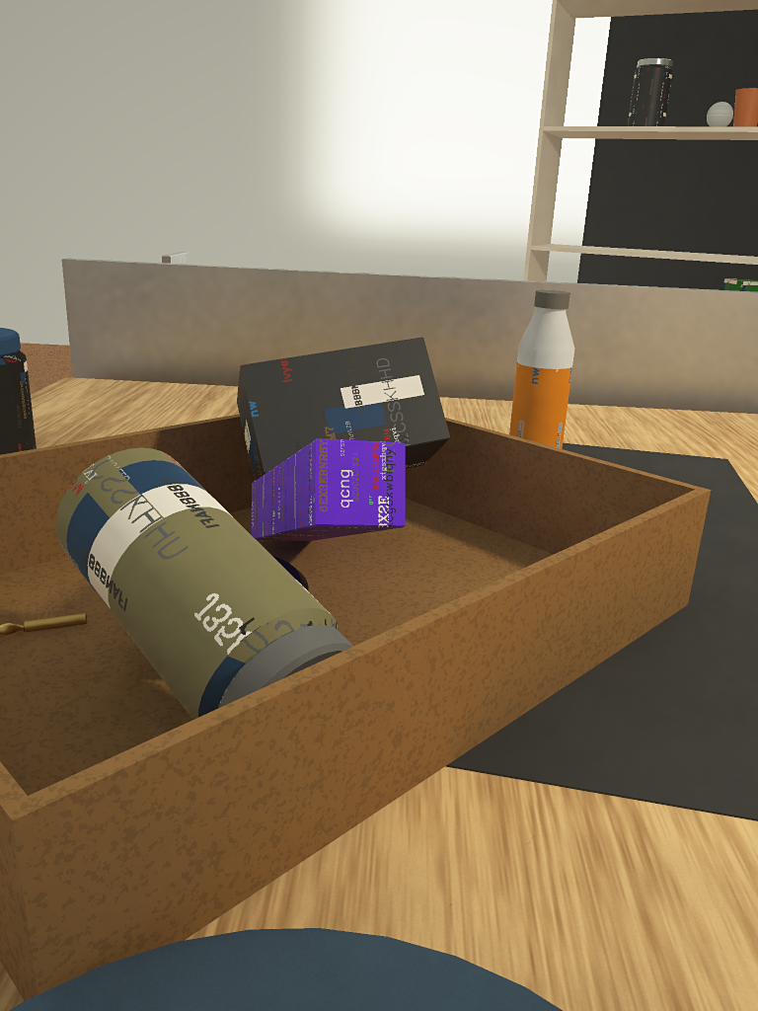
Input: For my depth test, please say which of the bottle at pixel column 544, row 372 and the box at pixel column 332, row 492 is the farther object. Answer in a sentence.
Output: Of the bottle at pixel column 544, row 372 and the box at pixel column 332, row 492, the more distant from the viewpoint is the bottle.
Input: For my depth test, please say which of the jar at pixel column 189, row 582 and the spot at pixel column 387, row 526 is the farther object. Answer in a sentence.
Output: Of the jar at pixel column 189, row 582 and the spot at pixel column 387, row 526, the more distant from the viewpoint is the spot at pixel column 387, row 526.
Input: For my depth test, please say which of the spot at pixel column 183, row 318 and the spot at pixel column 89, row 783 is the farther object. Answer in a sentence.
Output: Of the spot at pixel column 183, row 318 and the spot at pixel column 89, row 783, the more distant from the viewpoint is the spot at pixel column 183, row 318.
